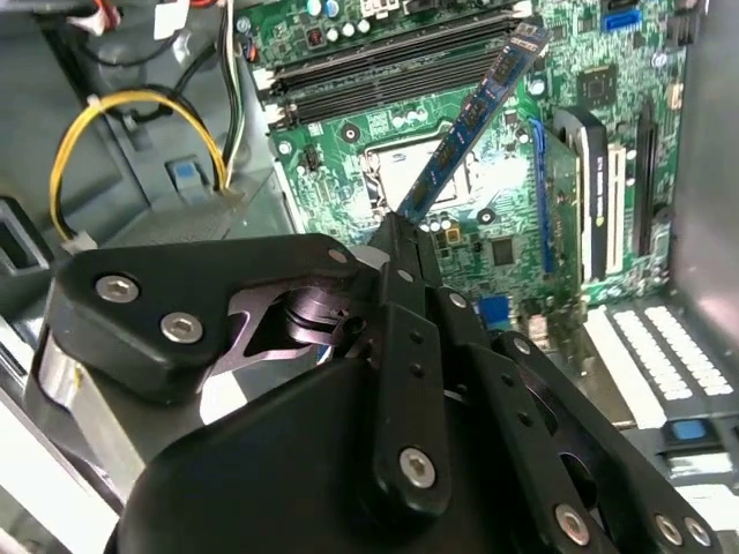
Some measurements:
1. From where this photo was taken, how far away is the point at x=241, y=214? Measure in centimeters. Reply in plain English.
Looking through the camera, the point at x=241, y=214 is about 24.9 cm away.
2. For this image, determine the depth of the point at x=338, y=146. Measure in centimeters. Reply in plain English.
The camera sees the point at x=338, y=146 at a depth of 29.3 cm.
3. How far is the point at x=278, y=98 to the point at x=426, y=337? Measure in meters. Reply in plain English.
The segment joining the point at x=278, y=98 and the point at x=426, y=337 has a length of 0.221 m.
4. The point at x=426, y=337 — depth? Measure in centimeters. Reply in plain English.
The point at x=426, y=337 has a depth from the camera of 9.7 cm.
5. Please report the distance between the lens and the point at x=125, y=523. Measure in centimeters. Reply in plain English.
The estimated depth of the point at x=125, y=523 from the camera is 5.1 cm.
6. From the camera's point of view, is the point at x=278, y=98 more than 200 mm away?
yes
